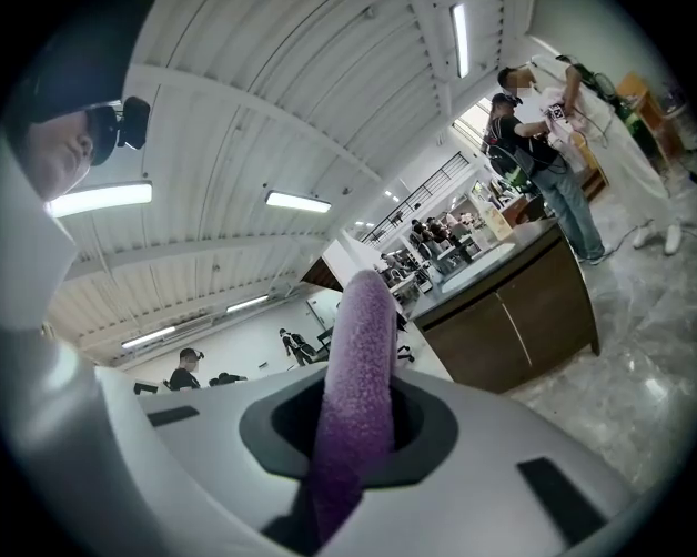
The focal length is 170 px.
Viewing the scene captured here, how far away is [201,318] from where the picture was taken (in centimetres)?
329.2

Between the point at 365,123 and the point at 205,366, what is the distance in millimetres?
6150

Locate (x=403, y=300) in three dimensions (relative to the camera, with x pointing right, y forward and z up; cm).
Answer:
(134.2, 395.8, -53.0)

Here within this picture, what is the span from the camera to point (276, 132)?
1405 mm

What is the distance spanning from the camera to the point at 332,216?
3.709 meters

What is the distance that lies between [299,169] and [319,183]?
0.537 m

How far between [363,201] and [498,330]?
3.490 m

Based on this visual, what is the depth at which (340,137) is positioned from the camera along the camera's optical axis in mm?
1916

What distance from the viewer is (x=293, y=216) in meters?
2.921

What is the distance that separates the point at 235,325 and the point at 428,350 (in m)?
5.031

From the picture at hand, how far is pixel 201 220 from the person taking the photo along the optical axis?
1.695m

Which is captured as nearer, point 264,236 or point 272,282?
point 264,236

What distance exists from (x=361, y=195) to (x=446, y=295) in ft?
10.976

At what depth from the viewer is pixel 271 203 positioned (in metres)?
1.906

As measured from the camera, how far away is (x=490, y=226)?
80.2cm

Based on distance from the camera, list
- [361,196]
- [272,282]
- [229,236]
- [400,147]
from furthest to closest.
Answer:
[272,282]
[361,196]
[400,147]
[229,236]

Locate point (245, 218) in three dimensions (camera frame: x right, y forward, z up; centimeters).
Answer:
(-152.8, 220.6, 90.1)

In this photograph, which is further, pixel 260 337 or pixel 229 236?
pixel 260 337

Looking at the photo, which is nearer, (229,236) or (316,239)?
(229,236)

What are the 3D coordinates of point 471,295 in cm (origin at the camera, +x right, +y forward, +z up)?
(52.6, 62.2, -7.3)

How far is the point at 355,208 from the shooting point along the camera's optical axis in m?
3.597

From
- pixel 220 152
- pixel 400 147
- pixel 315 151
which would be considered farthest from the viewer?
pixel 400 147

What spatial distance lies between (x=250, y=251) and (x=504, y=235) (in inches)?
140.39
